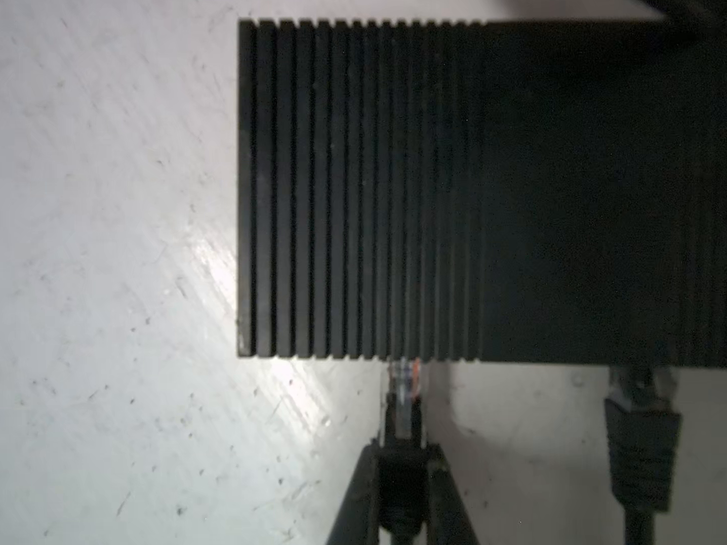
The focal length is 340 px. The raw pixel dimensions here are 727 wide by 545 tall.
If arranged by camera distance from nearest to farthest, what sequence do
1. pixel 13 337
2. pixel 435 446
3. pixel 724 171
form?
pixel 724 171 < pixel 435 446 < pixel 13 337

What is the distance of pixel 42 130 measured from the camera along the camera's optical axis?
110 mm

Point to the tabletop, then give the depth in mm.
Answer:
[75,229], 110 mm

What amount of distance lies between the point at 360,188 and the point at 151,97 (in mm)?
72

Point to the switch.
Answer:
[548, 187]

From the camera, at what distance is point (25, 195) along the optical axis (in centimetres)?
11.1

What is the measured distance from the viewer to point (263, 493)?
10.5 centimetres

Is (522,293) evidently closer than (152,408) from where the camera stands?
Yes

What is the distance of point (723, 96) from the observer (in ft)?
0.198

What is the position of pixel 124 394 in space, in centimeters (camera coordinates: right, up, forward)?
(-6.9, -3.3, 11.0)

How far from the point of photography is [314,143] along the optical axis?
7.7cm

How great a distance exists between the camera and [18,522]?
0.386 ft

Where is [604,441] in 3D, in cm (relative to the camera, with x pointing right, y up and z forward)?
(6.7, -4.4, 8.9)

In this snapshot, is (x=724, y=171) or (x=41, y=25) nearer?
(x=724, y=171)

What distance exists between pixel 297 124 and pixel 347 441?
0.080 meters

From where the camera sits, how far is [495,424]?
93 millimetres

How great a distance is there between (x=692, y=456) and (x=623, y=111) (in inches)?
3.52

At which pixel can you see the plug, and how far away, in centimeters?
[404, 387], 8.9 centimeters

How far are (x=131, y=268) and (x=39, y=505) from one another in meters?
0.074

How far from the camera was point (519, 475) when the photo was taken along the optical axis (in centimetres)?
9.3
